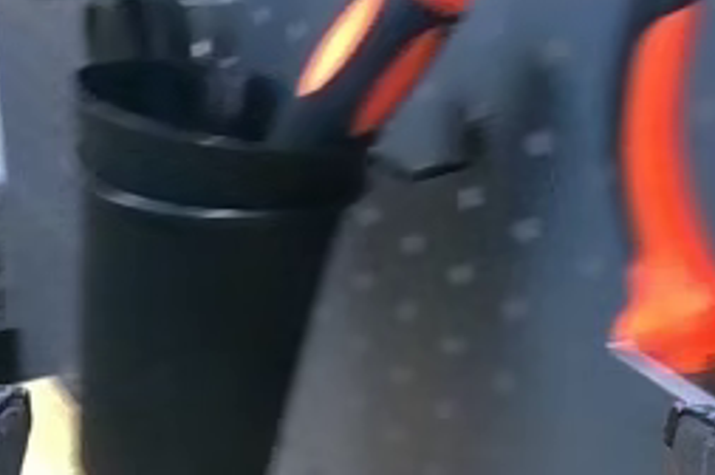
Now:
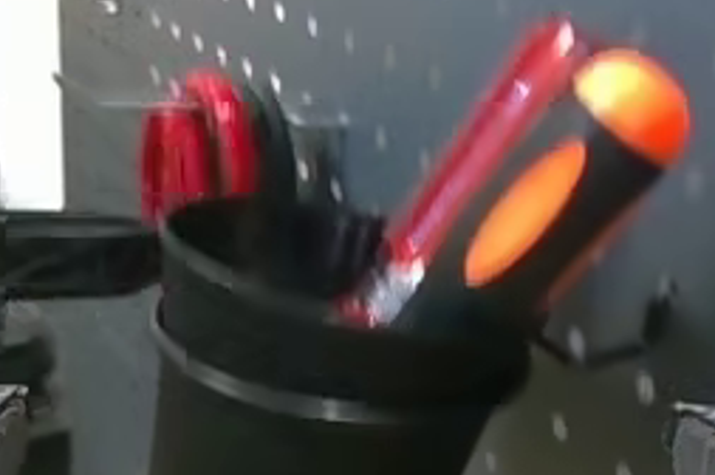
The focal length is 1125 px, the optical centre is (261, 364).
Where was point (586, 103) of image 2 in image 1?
out of view
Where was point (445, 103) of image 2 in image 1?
out of view
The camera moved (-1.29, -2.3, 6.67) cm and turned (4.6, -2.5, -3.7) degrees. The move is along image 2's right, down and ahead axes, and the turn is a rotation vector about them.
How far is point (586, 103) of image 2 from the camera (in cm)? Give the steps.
In image 1: out of view, so can't triangulate
Estimated depth ~ 19.7 cm
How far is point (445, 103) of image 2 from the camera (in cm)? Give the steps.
In image 1: out of view, so can't triangulate
Estimated depth ~ 30.9 cm
